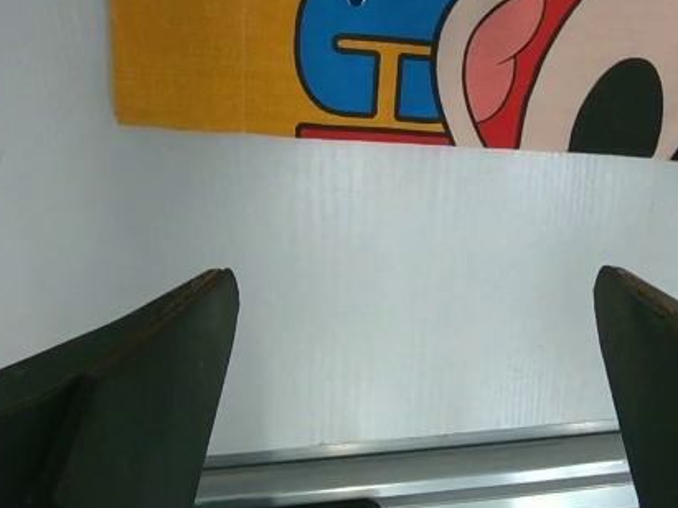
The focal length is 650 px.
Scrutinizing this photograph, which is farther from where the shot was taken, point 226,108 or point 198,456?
point 226,108

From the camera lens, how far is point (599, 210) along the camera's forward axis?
28.7cm

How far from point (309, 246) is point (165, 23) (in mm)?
109

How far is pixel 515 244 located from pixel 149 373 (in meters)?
0.219

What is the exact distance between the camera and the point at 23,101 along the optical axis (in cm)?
25.6

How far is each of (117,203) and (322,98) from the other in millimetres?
96

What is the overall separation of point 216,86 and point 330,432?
185 mm

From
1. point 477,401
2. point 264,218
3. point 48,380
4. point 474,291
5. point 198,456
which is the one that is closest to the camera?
point 48,380

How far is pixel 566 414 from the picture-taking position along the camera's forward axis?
34.6cm

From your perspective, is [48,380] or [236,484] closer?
[48,380]

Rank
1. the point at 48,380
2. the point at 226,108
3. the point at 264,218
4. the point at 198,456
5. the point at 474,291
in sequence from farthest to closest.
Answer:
the point at 474,291, the point at 264,218, the point at 226,108, the point at 198,456, the point at 48,380

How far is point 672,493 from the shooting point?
0.333 feet

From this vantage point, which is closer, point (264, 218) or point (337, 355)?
point (264, 218)

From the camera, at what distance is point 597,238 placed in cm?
29.4

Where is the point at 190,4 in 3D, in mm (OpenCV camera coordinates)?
(-55, -93, 240)

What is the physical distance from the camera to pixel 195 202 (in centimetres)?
27.8

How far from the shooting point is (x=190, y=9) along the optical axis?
241 mm

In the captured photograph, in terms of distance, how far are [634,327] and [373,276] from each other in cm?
18.5

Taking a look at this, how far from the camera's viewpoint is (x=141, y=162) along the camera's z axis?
0.269 m

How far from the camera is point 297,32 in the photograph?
245mm

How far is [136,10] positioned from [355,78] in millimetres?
85

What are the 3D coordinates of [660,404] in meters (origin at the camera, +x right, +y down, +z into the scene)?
(0.054, 0.026, 0.105)

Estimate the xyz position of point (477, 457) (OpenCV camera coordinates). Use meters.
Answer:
(0.076, 0.111, 0.355)
